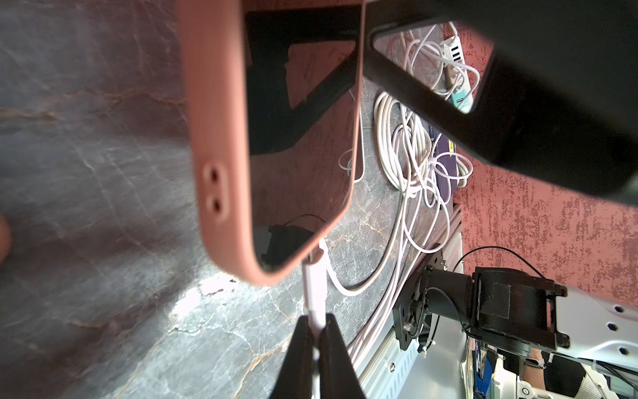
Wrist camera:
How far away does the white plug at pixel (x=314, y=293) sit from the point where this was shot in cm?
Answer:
7.9 centimeters
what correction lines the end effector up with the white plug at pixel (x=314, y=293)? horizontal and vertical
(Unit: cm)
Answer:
0.1 centimeters left, then 2.4 centimeters up
